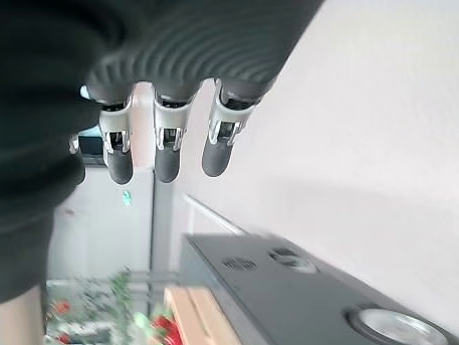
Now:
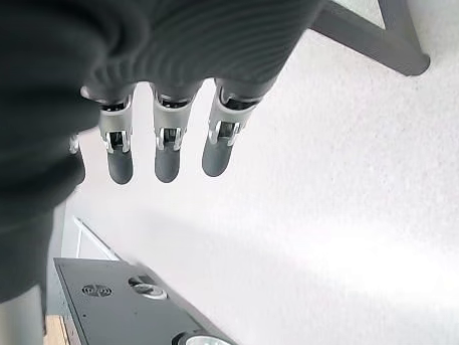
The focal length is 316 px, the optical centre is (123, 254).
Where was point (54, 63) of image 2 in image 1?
on the gripper
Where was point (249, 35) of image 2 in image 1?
on the gripper
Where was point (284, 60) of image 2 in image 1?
on the gripper
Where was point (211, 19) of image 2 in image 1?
on the gripper
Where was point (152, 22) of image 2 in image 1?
on the gripper
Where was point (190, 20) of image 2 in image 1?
on the gripper
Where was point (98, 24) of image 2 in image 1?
on the gripper
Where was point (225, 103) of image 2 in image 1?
on the gripper
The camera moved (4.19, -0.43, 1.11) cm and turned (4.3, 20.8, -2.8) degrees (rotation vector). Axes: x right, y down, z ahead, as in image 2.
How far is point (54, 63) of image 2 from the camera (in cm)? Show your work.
Match in image 1: it moves with the camera, so can't triangulate
Depth ≈ 5.2 cm
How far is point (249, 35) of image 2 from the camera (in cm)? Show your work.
Match in image 1: it moves with the camera, so can't triangulate
Depth ≈ 7.6 cm
